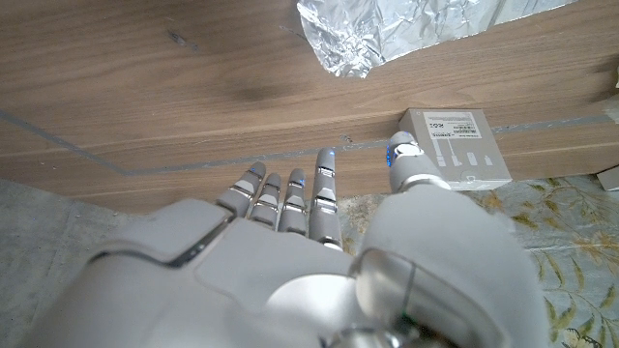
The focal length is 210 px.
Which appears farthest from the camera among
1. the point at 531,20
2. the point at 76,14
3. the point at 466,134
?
the point at 466,134

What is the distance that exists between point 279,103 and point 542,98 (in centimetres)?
34.9

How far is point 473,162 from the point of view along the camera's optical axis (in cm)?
26.2

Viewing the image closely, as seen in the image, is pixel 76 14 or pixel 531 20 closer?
pixel 76 14

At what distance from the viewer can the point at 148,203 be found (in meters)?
0.568

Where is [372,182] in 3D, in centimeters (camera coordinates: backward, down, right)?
(-51.8, 0.1, 14.3)

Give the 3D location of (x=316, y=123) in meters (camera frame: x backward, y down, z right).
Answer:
(-0.306, -0.077, 0.005)

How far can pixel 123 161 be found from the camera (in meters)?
0.370

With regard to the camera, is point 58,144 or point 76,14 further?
point 58,144

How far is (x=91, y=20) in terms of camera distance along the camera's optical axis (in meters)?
0.174

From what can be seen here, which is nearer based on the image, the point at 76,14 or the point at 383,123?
the point at 76,14

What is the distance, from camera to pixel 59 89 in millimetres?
230

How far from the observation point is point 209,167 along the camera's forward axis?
0.407 meters

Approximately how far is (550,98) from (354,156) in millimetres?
273

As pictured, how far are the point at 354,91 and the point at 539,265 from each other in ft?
1.771

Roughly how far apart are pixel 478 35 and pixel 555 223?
547 mm

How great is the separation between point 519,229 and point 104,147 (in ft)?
2.721

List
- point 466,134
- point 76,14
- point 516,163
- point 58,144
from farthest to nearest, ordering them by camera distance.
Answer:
point 516,163 > point 58,144 > point 466,134 > point 76,14

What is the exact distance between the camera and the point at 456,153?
26.6 centimetres

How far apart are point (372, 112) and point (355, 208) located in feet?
1.093

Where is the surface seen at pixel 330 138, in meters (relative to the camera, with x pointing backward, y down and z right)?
(-0.344, -0.064, 0.027)

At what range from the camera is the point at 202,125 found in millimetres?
296

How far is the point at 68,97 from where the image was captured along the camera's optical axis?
0.788 ft
